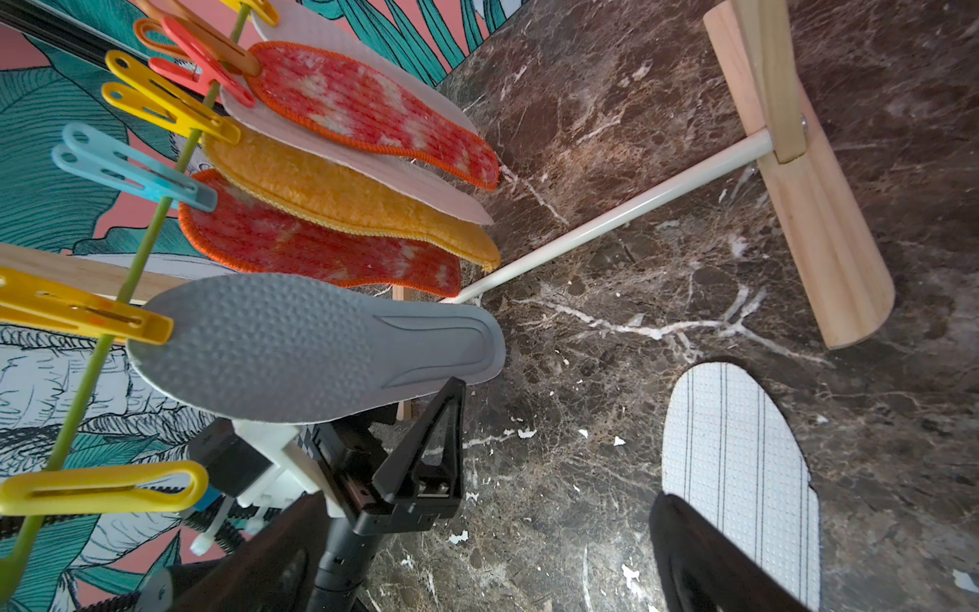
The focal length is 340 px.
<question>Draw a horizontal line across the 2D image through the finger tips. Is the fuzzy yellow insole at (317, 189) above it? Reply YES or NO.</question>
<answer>YES.</answer>
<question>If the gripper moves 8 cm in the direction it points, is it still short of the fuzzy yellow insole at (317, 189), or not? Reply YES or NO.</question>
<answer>YES.</answer>
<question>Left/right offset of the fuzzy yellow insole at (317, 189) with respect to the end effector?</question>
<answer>Estimate: 4.4 in to the left.</answer>
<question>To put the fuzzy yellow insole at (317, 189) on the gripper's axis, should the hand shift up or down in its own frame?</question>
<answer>Go up.</answer>
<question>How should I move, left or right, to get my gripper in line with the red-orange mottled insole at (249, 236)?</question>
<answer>Left.</answer>
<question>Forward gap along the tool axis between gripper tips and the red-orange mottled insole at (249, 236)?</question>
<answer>Around 5.4 in to go.</answer>
